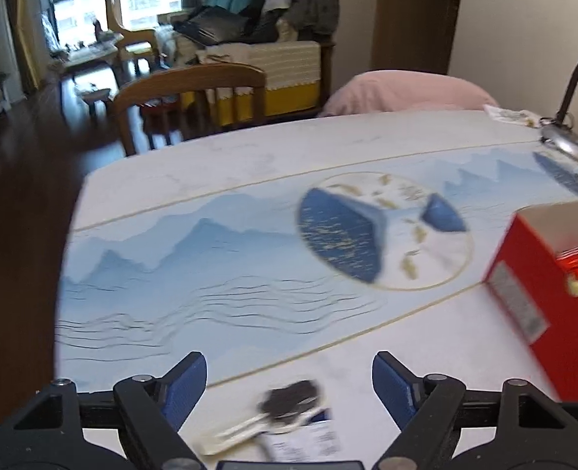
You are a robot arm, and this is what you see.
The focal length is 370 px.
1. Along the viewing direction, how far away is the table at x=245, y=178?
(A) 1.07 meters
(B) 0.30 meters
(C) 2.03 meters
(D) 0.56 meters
D
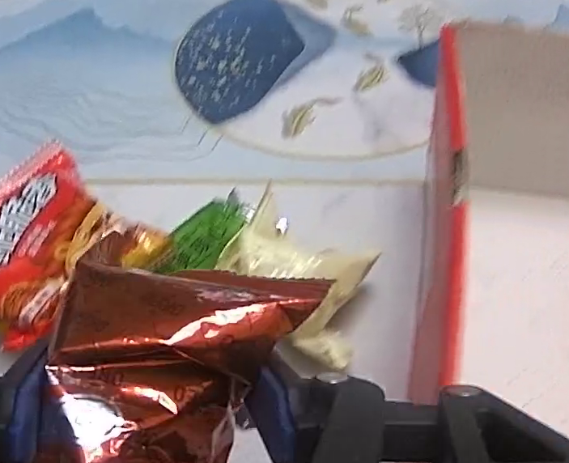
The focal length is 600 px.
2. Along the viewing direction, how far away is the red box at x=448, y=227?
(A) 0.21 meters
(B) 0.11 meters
A
